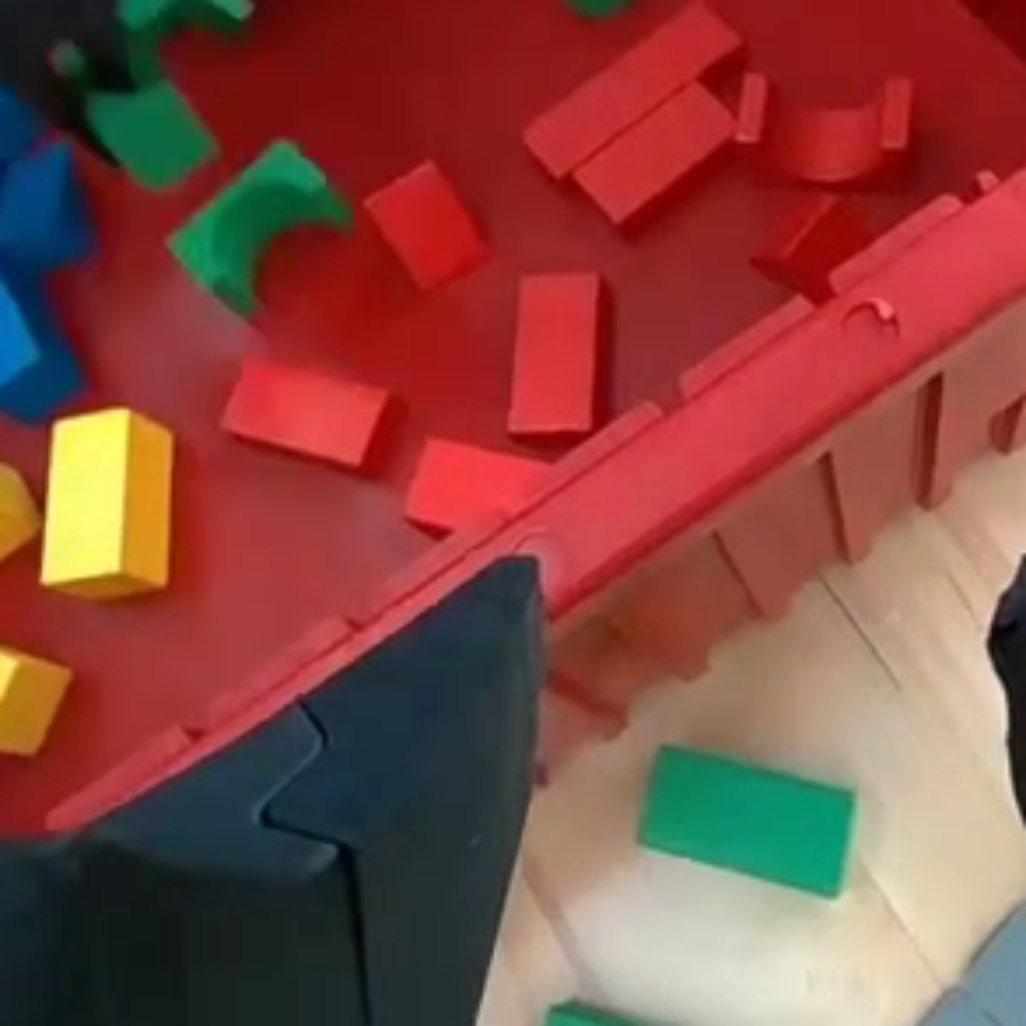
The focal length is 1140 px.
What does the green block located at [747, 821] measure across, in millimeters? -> Around 30 mm across.
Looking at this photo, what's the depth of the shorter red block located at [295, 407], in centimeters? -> It's roughly 41.4 cm from the lens.
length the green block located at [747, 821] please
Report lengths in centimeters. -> close to 6.3 cm
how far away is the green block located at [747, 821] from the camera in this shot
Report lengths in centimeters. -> 34.6 cm from the camera.
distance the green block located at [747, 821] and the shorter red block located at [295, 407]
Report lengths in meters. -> About 0.215 m, straight-line.
